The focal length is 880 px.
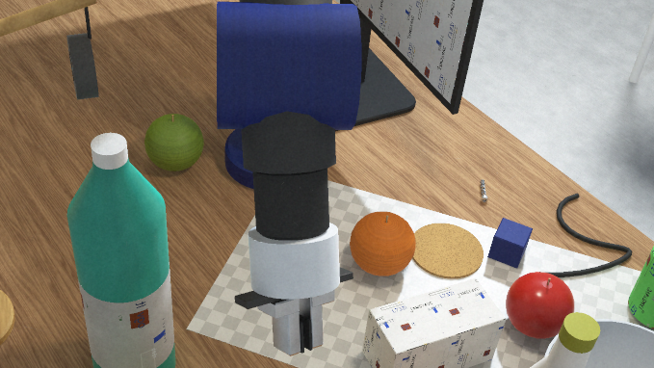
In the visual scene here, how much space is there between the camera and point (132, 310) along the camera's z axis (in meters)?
0.820

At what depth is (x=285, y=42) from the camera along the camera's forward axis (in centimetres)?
57.6

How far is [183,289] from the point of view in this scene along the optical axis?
1.028m

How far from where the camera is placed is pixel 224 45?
0.570 meters

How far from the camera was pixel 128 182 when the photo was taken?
2.465ft

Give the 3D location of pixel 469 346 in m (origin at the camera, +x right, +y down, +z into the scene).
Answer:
(0.153, 0.175, 0.945)

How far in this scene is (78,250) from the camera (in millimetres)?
780

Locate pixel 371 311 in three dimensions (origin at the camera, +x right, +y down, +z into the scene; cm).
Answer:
(4.7, 13.6, 93.1)

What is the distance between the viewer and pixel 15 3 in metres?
1.460

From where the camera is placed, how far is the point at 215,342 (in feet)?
3.199

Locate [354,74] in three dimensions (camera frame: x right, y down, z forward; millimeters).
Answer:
(18, -72, 581)

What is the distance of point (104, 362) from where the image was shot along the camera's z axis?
0.880 m
